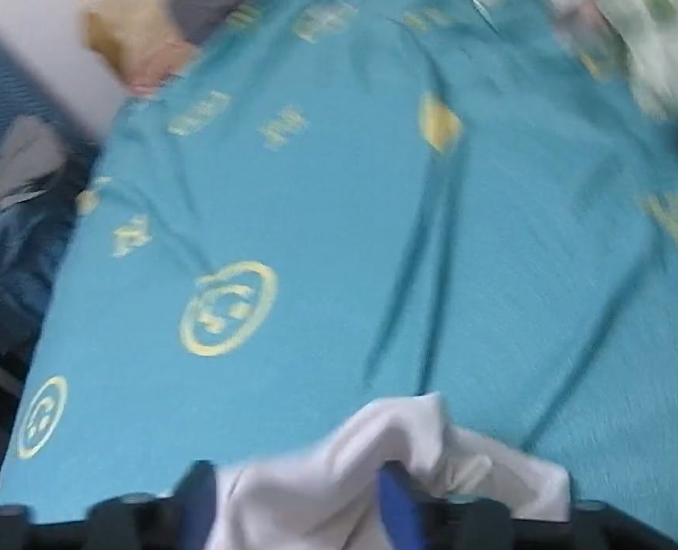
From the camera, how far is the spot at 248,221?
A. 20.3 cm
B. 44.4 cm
B

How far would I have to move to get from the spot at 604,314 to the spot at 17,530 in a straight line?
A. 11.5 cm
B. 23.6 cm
B

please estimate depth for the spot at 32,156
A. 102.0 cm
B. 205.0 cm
A

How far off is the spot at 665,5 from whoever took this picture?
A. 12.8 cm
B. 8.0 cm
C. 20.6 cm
C

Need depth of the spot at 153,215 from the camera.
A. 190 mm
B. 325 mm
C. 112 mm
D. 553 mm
D

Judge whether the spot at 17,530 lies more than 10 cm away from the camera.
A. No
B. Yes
A

